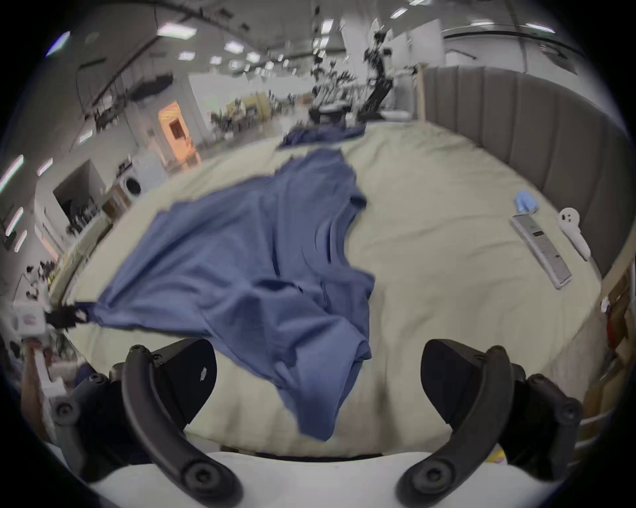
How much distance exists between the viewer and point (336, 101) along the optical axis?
319.8 centimetres

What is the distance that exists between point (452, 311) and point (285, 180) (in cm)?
39.5

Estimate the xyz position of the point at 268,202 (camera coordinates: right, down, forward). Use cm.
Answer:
(-9.5, -10.0, 34.4)

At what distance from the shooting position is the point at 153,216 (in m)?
0.50

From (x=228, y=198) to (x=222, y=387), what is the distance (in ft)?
1.25

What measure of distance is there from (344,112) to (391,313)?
14.033 ft

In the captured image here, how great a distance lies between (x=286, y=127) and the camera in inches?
141.89

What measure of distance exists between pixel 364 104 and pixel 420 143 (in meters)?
2.23

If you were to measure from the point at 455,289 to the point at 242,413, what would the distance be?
254 mm

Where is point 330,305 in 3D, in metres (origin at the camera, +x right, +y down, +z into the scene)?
(0.013, 0.052, 0.186)

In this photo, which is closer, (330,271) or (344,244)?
(330,271)

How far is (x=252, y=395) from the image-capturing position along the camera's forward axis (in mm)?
139

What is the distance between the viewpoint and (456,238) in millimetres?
216

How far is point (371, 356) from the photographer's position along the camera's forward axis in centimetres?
14.9

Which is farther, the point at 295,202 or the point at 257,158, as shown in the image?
the point at 257,158

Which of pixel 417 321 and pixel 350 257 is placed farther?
pixel 350 257

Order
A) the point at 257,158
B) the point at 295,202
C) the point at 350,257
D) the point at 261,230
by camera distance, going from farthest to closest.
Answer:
the point at 257,158
the point at 295,202
the point at 261,230
the point at 350,257

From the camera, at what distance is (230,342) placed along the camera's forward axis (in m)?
0.17

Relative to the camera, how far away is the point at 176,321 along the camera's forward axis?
0.19m

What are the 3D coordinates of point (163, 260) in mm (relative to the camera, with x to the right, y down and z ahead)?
(-307, 13, 295)

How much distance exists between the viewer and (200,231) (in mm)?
333

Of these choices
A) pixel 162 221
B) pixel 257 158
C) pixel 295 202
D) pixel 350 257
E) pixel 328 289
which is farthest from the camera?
pixel 257 158

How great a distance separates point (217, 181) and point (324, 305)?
0.56 meters
